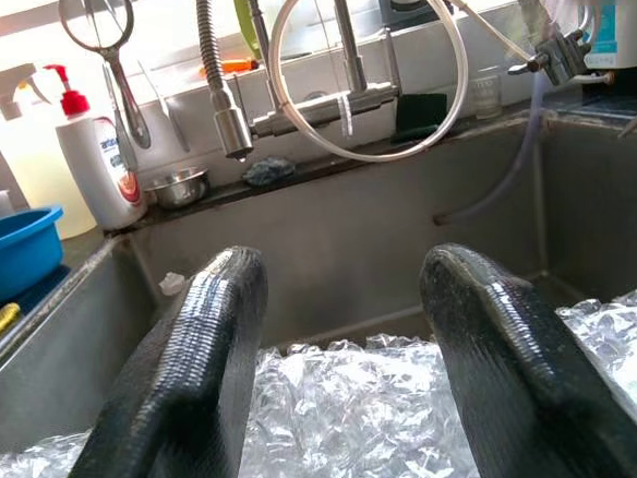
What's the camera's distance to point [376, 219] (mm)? 557
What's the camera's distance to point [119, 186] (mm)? 507
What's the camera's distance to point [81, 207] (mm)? 527
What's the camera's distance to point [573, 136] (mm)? 468
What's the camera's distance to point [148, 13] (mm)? 530
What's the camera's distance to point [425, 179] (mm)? 544
